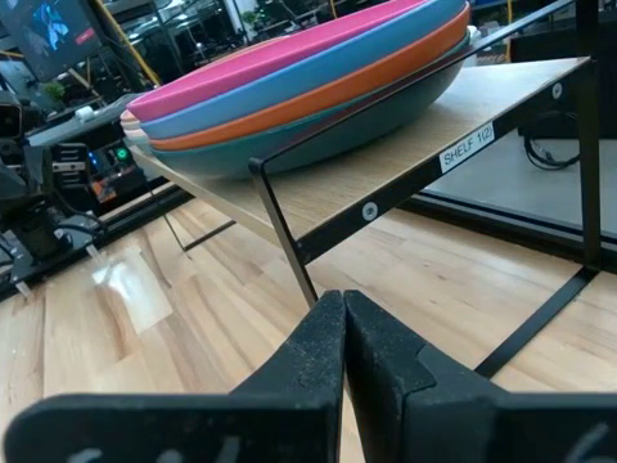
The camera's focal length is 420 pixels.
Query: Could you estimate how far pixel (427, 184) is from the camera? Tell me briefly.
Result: Pixel (427, 184) is at a depth of 19.3 cm.
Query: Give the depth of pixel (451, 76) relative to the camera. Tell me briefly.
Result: The range from the camera to pixel (451, 76) is 20.8 cm.
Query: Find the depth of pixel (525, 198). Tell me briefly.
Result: Relative to the camera, pixel (525, 198) sits at a depth of 206.9 cm.
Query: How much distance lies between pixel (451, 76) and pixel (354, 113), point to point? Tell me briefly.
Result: The distance from pixel (451, 76) to pixel (354, 113) is 6.9 cm.
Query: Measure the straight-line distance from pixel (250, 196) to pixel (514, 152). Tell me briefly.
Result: Going straight from pixel (250, 196) to pixel (514, 152) covers 272.5 cm.
